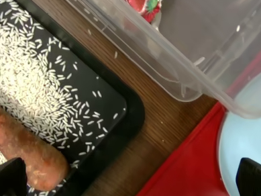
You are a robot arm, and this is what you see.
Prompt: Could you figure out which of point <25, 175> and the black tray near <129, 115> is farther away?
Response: The black tray near <129, 115> is further.

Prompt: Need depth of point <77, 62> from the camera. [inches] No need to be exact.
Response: Estimated at 8 inches.

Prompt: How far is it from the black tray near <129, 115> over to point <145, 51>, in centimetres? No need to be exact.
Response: roughly 7 centimetres

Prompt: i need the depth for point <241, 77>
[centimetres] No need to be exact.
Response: I'd say 24 centimetres.

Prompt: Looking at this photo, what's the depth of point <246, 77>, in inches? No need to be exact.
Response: Depth: 9 inches.

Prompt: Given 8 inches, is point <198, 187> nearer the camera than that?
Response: no

